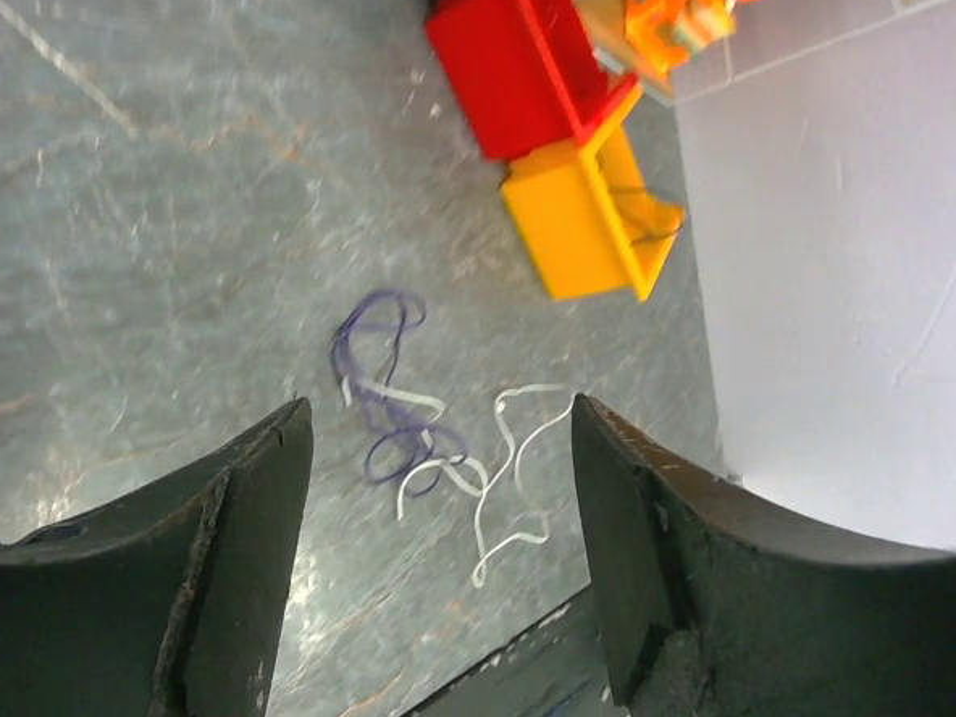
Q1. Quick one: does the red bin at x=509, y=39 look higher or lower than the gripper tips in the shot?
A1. higher

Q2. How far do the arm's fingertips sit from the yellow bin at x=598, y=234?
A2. 0.326 metres

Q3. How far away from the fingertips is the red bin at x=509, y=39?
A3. 0.319 metres

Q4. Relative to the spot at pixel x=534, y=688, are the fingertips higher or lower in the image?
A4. higher

